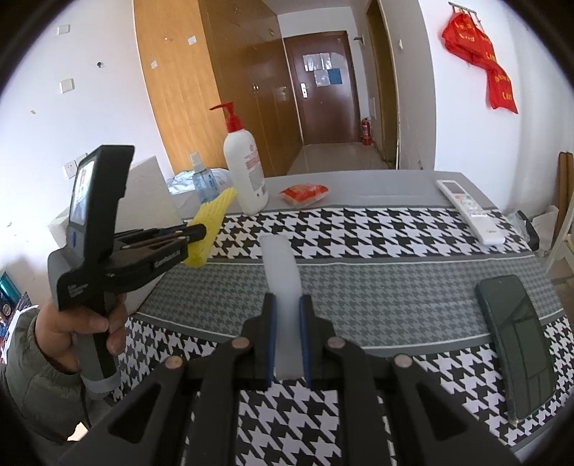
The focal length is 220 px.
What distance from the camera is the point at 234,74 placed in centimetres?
125.5

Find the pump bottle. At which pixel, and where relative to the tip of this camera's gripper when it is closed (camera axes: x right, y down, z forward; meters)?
[246, 172], offset (-0.066, -0.152, 0.211)

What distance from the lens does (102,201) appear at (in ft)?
0.335

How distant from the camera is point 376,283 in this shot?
0.724 feet

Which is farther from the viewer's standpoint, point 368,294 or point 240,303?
point 240,303

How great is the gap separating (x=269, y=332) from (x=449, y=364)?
167mm

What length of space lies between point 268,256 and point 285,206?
0.239 meters

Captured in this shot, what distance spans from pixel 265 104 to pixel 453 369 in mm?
2357

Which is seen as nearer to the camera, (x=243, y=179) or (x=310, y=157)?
(x=243, y=179)

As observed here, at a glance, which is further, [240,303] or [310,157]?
[310,157]

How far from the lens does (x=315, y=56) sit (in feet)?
8.360

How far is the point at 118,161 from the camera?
4.20 inches

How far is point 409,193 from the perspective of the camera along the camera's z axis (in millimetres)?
353

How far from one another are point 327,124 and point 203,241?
12.313 ft

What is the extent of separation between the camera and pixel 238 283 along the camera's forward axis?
0.260 m

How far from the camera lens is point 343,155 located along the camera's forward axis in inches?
114.37

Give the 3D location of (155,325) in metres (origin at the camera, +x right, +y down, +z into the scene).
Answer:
(-0.163, 0.101, 0.224)

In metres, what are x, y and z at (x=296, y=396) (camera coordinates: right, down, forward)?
(0.007, 0.123, 0.145)
